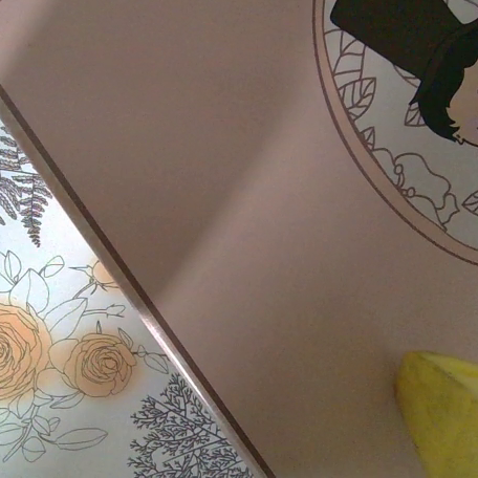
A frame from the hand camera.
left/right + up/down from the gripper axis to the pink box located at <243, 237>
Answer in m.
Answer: Right: 0.011 meters, up: 0.030 meters.
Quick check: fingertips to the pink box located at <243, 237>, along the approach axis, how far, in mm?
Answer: 12 millimeters.
